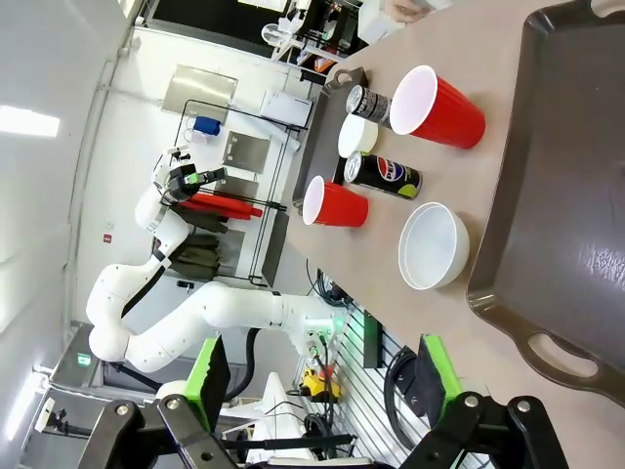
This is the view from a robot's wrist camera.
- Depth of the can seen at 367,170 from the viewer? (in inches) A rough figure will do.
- Around 20 inches
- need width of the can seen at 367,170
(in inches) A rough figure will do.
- Around 2 inches
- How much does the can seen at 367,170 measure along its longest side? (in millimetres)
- Around 124 millimetres
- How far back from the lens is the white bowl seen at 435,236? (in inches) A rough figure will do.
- Around 19 inches
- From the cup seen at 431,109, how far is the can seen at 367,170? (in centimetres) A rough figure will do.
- Around 15 centimetres
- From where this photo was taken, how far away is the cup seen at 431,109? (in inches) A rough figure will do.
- Around 15 inches
